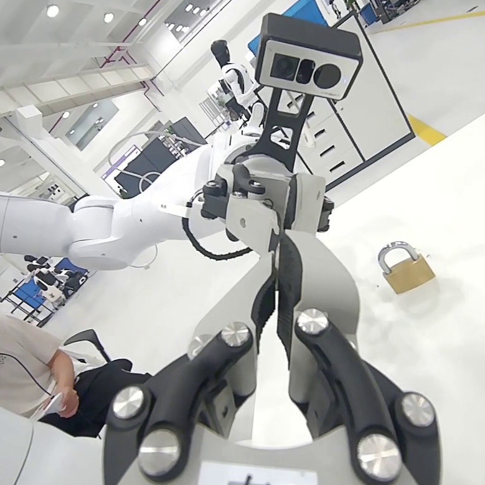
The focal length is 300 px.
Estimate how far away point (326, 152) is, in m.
1.959
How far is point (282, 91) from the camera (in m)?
0.226
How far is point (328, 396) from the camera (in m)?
0.078
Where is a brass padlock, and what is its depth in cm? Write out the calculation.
Position in the image: (413, 272)
Endpoints: (384, 278), (420, 254)
Span in pixels = √((420 - 384)² + (278 - 254)²) = 43 px
True span ≈ 4.2 cm
Depth = focal length × true span / span in pixels = 300 × 4.2 / 43 = 29.3 cm
